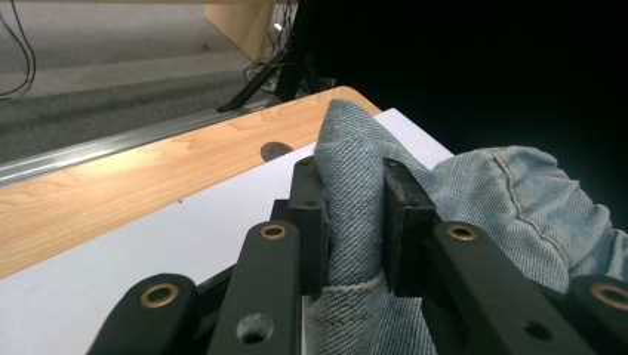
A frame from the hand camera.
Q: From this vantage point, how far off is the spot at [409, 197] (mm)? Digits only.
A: 81
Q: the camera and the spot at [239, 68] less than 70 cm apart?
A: no
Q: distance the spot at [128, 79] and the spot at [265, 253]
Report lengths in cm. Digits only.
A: 162.0
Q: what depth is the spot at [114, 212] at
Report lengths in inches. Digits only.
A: 11.9
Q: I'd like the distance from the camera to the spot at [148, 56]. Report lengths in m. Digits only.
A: 1.553
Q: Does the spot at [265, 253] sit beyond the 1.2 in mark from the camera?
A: yes
